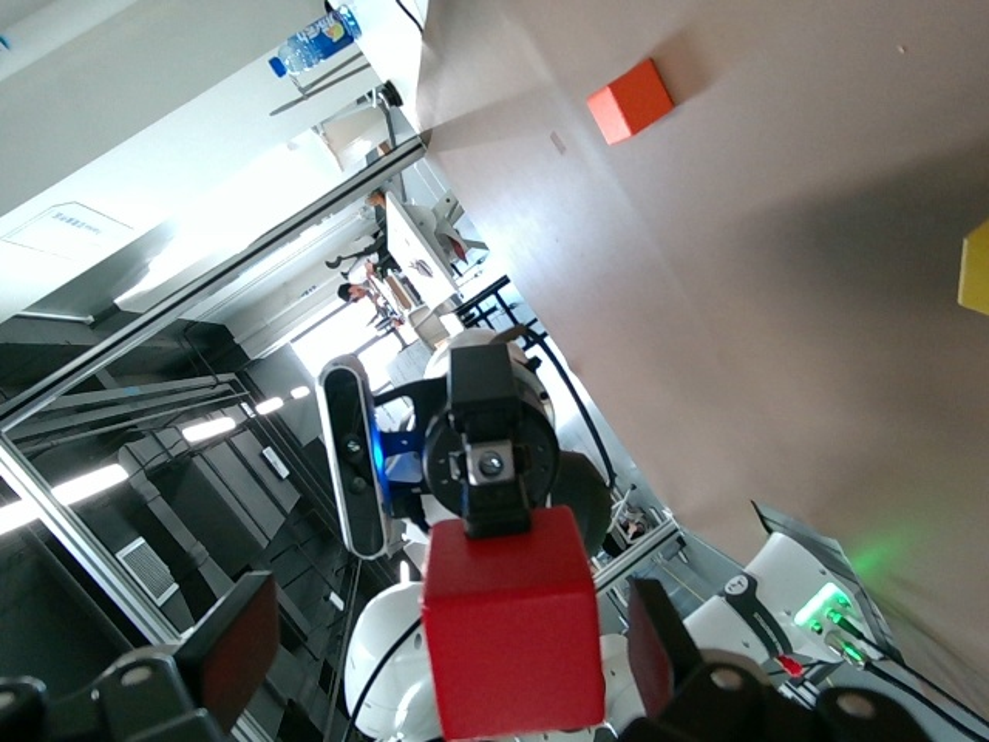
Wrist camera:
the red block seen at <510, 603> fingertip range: 5 cm.
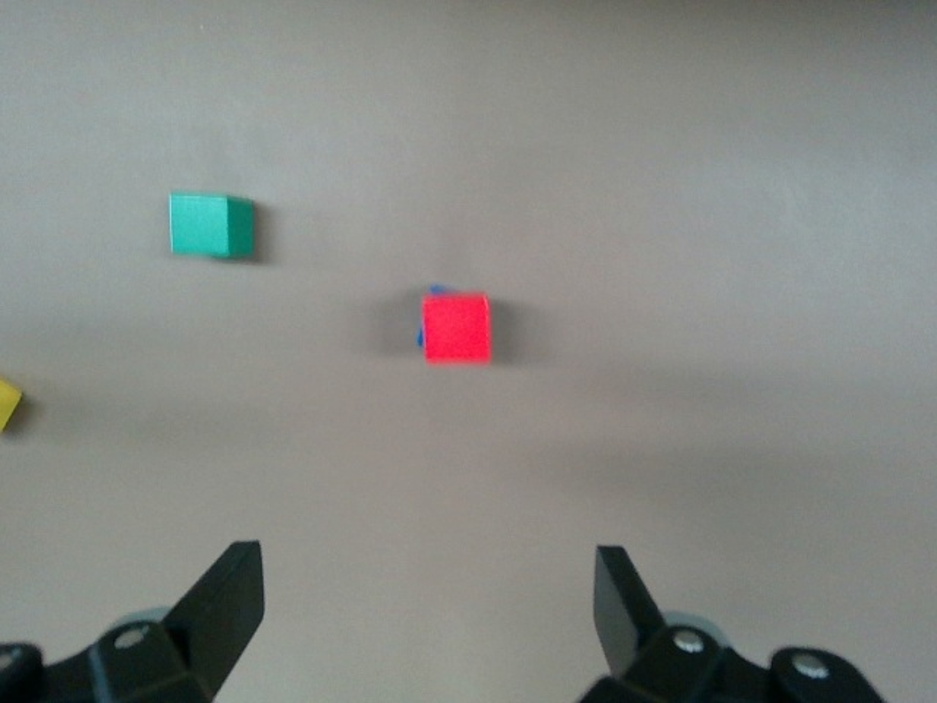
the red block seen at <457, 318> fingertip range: 28 cm.
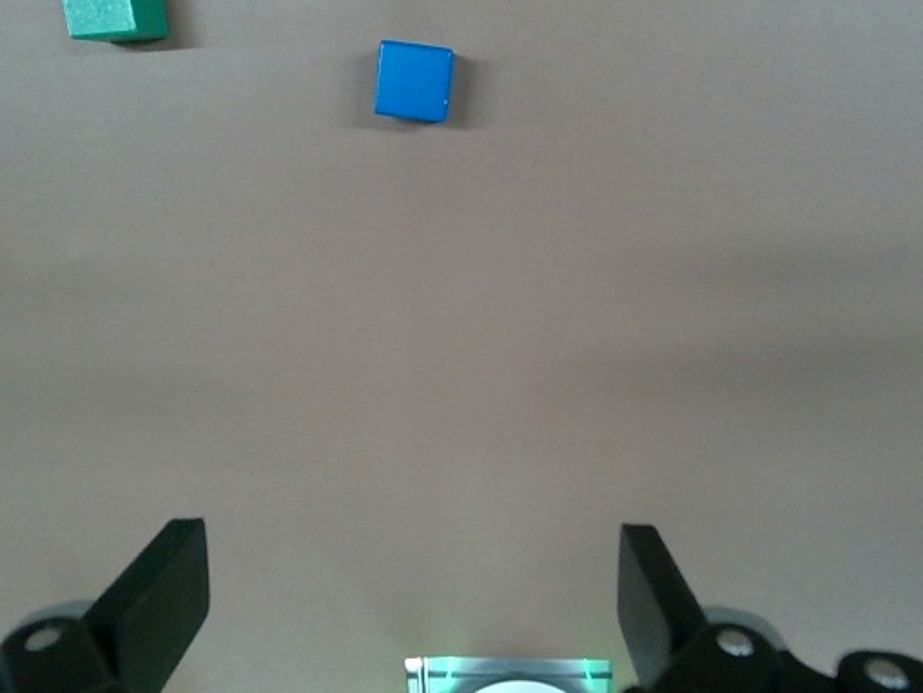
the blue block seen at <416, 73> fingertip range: 38 cm.
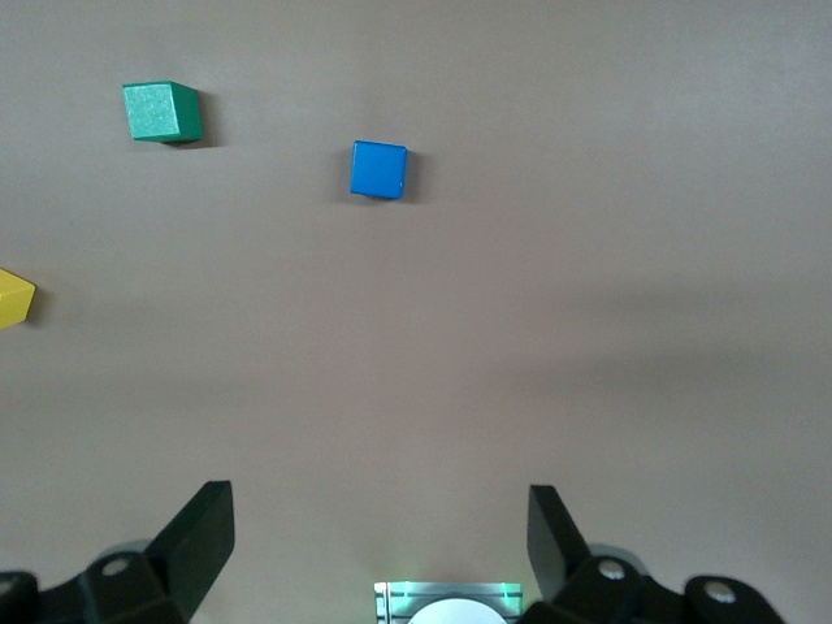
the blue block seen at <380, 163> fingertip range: 38 cm.
